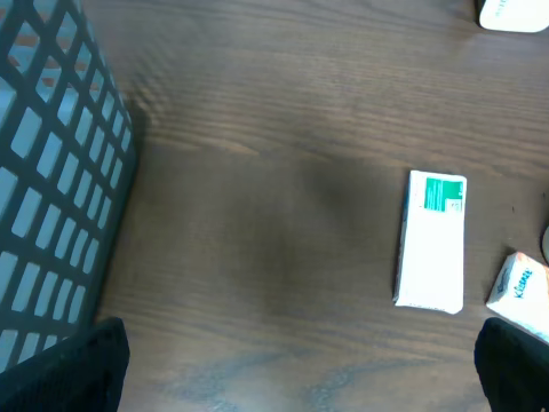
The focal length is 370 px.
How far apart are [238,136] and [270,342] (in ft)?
0.670

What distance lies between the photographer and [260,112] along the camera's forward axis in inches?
15.71

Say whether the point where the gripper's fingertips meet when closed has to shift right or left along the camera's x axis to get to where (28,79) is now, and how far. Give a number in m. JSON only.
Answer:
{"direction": "left", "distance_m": 0.134}

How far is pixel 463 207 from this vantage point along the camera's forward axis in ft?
1.131

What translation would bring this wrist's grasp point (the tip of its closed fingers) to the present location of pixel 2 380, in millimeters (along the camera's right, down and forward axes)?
(-53, -4, -28)

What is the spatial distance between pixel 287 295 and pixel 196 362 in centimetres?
9.1

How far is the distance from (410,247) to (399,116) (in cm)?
15.5

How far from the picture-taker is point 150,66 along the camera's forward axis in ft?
1.414

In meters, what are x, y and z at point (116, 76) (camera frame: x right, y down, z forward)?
(-0.177, -0.146, 0.428)

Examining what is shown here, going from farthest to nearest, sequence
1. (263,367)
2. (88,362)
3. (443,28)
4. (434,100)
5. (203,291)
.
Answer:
1. (443,28)
2. (434,100)
3. (203,291)
4. (263,367)
5. (88,362)

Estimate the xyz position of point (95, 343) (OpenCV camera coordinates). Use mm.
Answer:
(-41, 32, 89)

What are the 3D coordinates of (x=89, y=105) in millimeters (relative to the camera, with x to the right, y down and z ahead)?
(-129, -70, 268)

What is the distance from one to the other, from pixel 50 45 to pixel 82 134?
61mm

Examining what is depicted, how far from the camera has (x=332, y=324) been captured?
31.1 centimetres

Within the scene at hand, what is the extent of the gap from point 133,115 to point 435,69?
33.9 centimetres

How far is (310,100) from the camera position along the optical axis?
0.403m

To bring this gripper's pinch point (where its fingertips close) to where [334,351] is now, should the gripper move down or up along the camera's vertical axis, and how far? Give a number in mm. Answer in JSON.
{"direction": "down", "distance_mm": 86}

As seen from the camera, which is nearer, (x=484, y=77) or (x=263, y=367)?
(x=263, y=367)

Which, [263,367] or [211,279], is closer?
[263,367]

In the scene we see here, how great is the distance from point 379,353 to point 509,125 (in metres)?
0.276

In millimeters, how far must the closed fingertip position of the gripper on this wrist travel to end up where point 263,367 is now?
229

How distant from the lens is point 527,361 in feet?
0.235

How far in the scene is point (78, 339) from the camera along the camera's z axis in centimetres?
8.4

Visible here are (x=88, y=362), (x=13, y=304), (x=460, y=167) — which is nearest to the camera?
(x=88, y=362)

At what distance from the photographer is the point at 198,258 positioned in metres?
0.340

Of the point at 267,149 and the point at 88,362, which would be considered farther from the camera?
the point at 267,149

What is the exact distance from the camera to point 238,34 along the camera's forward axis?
44.6 cm
